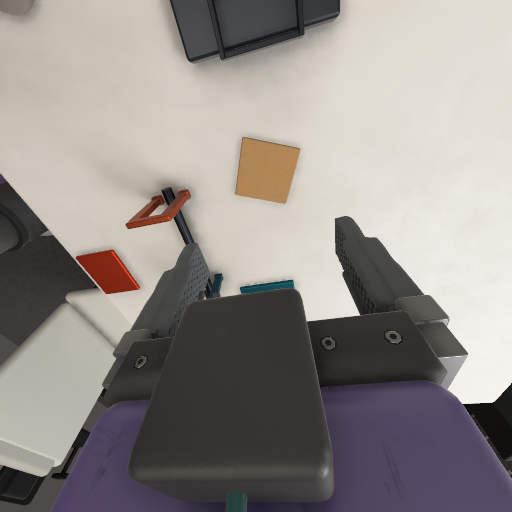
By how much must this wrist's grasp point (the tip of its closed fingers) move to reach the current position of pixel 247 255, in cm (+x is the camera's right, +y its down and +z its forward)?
(-2.3, 0.5, 24.7)

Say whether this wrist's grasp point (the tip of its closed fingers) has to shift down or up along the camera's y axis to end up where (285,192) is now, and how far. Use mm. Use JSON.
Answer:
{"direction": "up", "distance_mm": 89}

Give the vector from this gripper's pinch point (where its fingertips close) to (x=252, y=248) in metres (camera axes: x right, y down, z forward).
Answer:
(-0.014, -0.007, 0.238)

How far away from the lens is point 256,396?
3.7 centimetres

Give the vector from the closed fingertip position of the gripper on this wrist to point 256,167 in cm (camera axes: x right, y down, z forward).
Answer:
(-0.7, -11.9, 15.2)

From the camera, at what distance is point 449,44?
23.5 centimetres

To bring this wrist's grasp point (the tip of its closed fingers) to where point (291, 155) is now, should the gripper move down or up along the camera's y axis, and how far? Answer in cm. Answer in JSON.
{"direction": "up", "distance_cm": 13.1}

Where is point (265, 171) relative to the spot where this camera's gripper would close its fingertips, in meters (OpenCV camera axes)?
(0.006, -0.114, 0.155)

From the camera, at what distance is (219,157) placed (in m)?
0.308

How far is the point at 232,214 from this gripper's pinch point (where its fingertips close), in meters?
0.215

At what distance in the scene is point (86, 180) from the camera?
33.3 centimetres

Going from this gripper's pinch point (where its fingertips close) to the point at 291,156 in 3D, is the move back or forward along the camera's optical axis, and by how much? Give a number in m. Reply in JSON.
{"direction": "forward", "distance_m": 0.142}

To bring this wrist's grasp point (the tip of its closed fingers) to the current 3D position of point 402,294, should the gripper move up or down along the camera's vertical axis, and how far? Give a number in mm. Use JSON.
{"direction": "down", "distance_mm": 21}

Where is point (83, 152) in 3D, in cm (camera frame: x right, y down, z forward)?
(-24.4, -14.6, 31.0)

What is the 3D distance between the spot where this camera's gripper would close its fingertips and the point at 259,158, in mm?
193

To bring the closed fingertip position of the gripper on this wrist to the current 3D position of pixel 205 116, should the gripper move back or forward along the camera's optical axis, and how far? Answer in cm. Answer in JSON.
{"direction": "forward", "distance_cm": 12.2}

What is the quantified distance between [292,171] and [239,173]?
76 millimetres

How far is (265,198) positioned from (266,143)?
7.6 cm

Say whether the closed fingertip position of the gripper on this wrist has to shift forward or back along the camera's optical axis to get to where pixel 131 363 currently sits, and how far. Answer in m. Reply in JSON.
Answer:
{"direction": "back", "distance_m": 0.085}

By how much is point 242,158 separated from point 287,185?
0.245 ft
